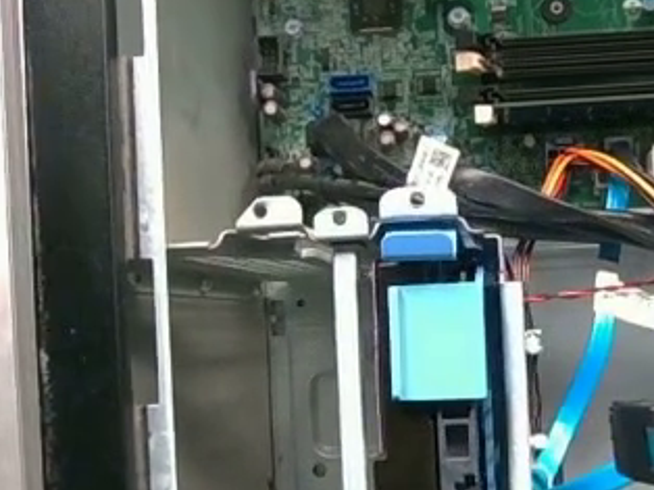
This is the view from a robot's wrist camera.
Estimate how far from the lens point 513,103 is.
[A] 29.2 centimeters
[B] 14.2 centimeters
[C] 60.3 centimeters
A

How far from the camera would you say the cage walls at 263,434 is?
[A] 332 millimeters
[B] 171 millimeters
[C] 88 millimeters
A

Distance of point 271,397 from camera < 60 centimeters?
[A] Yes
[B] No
A

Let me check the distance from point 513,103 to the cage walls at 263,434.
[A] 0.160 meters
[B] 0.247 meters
A

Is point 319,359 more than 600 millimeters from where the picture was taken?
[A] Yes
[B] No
B

